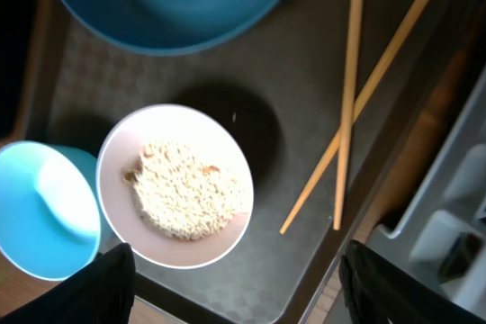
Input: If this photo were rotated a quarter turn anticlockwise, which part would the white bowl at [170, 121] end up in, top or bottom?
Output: Bottom.
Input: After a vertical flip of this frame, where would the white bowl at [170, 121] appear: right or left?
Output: Left.
